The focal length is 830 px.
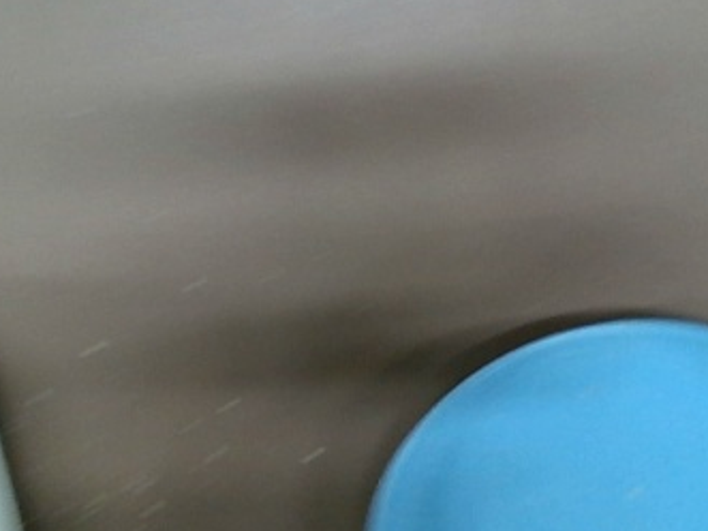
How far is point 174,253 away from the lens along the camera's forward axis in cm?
31.9

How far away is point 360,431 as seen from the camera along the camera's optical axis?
0.338 meters

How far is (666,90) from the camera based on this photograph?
296mm

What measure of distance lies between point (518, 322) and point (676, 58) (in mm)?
113

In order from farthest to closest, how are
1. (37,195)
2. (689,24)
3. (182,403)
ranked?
(182,403) > (37,195) > (689,24)

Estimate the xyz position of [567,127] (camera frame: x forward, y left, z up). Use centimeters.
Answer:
(30.1, -7.9, 5.1)

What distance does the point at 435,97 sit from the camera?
0.982 feet

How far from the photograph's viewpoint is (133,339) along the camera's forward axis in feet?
1.081

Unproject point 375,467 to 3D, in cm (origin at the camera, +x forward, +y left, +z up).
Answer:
(34.3, -0.9, -8.3)

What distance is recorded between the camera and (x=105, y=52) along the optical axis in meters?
0.299

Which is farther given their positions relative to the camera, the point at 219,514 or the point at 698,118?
the point at 219,514

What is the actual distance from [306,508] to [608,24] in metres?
0.225

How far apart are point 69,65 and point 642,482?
10.83 inches

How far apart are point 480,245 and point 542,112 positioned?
0.178ft

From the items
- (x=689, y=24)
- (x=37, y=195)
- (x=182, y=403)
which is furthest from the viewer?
(x=182, y=403)

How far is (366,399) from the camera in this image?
13.15 inches

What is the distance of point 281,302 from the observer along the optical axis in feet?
1.062

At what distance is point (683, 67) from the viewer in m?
0.293

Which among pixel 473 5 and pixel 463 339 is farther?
pixel 463 339

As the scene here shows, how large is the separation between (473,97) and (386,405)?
12.6 cm

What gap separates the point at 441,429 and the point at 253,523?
94 mm

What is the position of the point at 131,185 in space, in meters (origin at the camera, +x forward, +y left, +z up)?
(0.312, 0.083, 0.030)

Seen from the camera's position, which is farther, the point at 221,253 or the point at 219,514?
the point at 219,514
